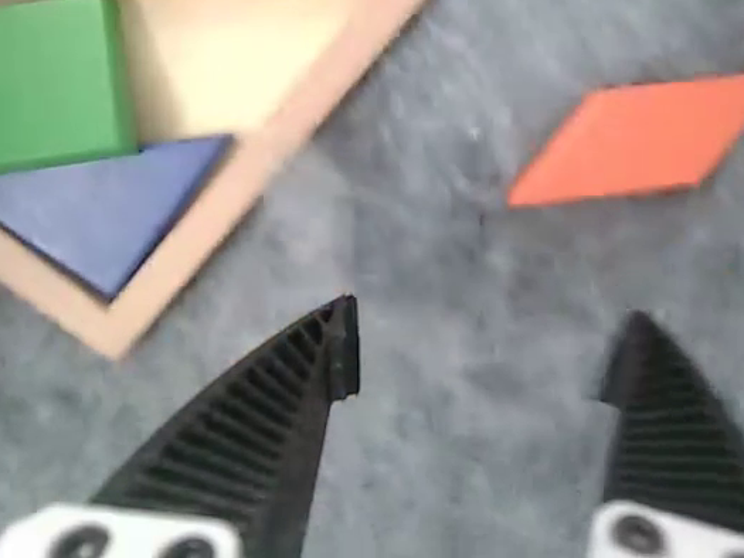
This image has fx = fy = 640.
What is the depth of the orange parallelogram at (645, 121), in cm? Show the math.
Real span ≈ 2.7 cm
Edges: (641, 83), (653, 191)
Span in pixels = √((653 - 641)² + (191 - 83)²) = 109 px
Distance from the camera = focal length × real span / span in pixels = 640 × 2.7 / 109 = 15.9 cm
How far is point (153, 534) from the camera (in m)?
0.072
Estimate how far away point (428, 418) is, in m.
0.173
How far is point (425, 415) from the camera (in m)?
0.173
